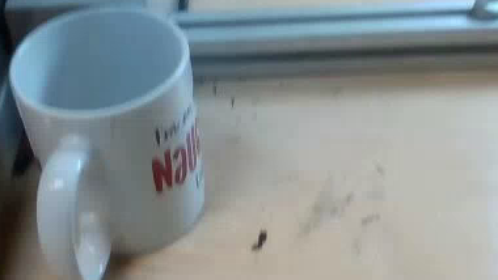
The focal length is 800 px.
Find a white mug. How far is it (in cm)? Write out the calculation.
Pixel: (101, 76)
Edge pixels: (89, 10), (133, 253)
Apparent size = sqrt((133 - 89)**2 + (253 - 10)**2) = 247 px
Actual size ~ 11.9 cm
Distance = focal length * actual size / apparent size = 800 * 11.9 / 247 = 38.5 cm
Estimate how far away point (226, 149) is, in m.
0.444
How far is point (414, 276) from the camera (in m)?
0.372
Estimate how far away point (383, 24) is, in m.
0.452
